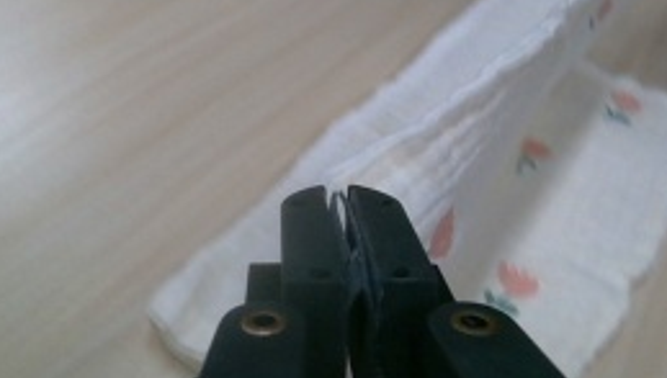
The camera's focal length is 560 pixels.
- nearer to lens (the point at 524,219 / the point at 27,232): The point at 27,232.
- nearer to lens (the point at 112,196 / the point at 534,119): The point at 112,196.
- nearer to lens (the point at 158,147 / the point at 106,235): The point at 106,235.
- est. distance the point at 27,232 to the point at 112,196: 37 millimeters.
- true distance the point at 158,147 to the point at 106,235: 53 millimeters.
- the point at 372,73 observed depth: 318 millimeters.
